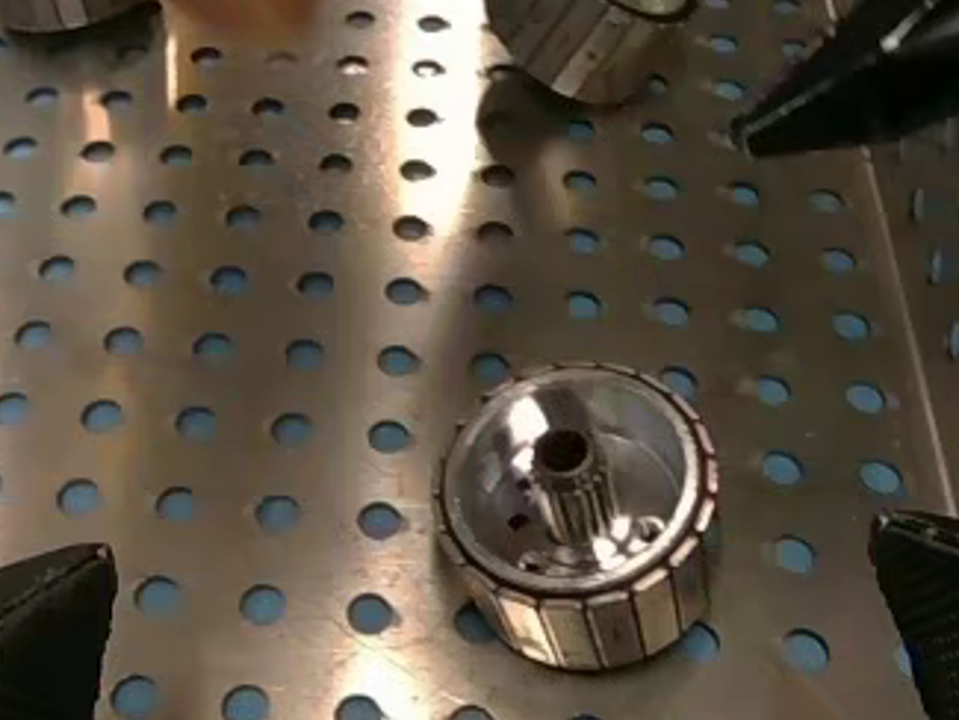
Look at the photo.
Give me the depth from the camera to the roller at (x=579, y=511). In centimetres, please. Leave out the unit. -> 14.9
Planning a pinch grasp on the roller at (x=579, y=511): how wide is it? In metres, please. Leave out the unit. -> 0.035
